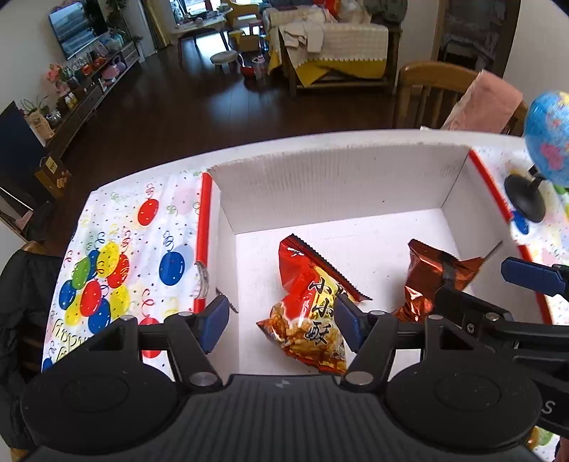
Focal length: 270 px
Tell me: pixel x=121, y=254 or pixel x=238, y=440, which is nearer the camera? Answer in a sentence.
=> Pixel x=238, y=440 sits closer.
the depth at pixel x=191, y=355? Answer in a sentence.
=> It's 70 mm away.
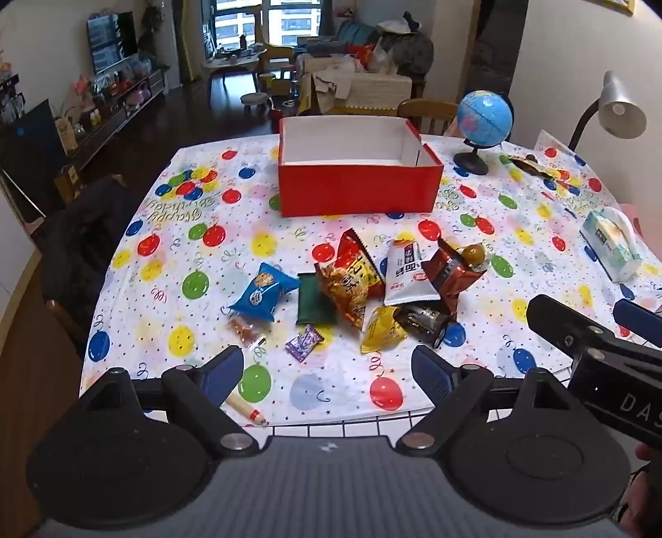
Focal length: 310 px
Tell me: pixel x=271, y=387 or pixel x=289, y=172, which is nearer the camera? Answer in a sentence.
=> Pixel x=271, y=387 sits closer.
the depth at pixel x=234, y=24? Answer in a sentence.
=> It's 3445 mm away.
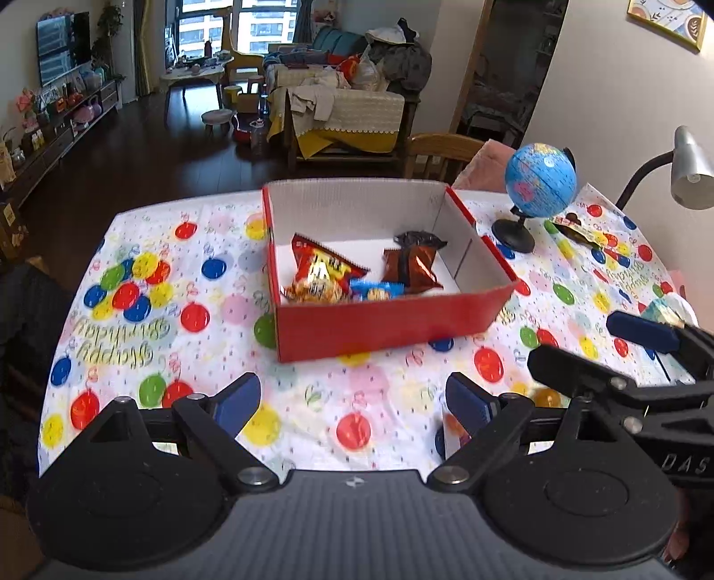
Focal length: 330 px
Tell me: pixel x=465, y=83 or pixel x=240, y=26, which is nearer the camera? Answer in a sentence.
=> Pixel x=465, y=83 sits closer.
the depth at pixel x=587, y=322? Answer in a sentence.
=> It's 479 mm away.
